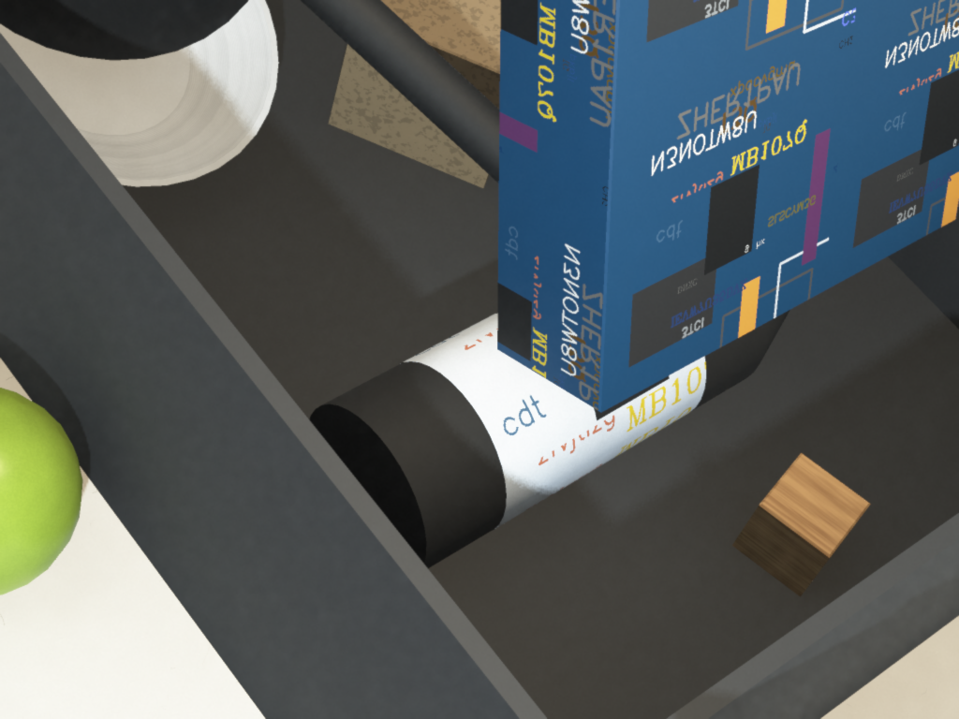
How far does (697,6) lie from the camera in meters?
0.66

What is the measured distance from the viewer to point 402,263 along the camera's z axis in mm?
877

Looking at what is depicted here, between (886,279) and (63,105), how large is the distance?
0.39 m

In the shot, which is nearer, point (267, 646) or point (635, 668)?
point (267, 646)

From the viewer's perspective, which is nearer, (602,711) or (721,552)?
(602,711)

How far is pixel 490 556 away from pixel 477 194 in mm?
193

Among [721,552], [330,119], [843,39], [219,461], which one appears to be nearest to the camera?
[219,461]

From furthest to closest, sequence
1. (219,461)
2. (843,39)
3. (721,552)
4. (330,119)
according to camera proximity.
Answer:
(330,119) > (721,552) > (843,39) > (219,461)

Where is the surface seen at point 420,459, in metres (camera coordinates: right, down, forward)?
(-0.022, 0.037, 0.730)

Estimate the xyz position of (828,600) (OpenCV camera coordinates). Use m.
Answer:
(0.148, 0.102, 0.824)

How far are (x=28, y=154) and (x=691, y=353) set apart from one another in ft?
0.84

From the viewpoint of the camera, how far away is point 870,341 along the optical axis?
91.3cm

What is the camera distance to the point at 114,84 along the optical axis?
85.8 cm

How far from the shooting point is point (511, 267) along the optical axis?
0.72 metres

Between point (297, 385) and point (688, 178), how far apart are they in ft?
0.70

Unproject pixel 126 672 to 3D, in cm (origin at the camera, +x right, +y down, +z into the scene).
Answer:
(-13.4, 11.9, 73.8)

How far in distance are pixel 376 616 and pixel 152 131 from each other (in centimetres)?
31.8

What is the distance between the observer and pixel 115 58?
2.728 ft

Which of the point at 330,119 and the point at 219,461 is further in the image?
the point at 330,119

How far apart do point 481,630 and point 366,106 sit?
0.26 metres

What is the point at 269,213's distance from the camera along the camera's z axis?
876 mm

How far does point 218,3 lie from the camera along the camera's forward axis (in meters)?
0.79

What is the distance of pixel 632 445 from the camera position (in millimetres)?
807
